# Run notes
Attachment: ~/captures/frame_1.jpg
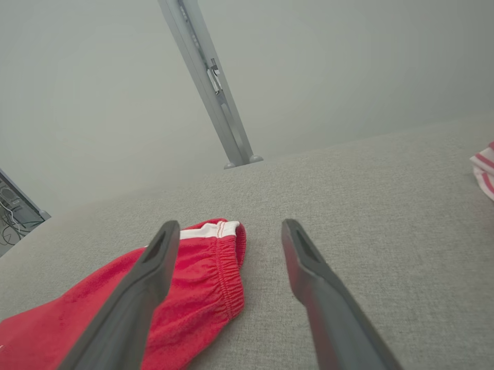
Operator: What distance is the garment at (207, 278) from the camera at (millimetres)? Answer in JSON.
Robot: {"answer_mm": 179}
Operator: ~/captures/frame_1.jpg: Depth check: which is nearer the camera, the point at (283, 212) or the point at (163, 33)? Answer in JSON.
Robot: {"answer": "point at (283, 212)"}
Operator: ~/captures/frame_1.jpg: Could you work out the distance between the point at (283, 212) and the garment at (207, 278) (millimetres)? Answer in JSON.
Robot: {"answer_mm": 116}
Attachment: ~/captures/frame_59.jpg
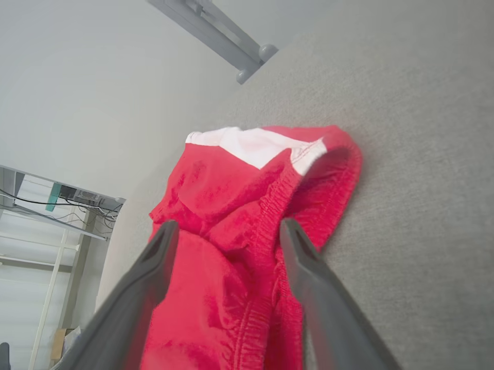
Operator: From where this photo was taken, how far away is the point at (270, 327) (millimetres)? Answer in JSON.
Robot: {"answer_mm": 159}
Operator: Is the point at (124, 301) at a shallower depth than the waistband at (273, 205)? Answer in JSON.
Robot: {"answer": true}
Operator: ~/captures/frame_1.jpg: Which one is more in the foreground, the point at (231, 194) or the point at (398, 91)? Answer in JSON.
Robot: {"answer": "point at (231, 194)"}
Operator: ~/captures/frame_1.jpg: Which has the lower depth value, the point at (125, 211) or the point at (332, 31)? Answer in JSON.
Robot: {"answer": "point at (125, 211)"}
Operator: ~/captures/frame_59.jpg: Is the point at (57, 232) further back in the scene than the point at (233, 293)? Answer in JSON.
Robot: {"answer": true}
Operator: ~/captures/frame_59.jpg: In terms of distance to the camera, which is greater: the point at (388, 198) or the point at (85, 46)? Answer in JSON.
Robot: {"answer": "point at (85, 46)"}
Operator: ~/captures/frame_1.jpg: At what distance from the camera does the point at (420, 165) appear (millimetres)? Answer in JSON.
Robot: {"answer_mm": 264}
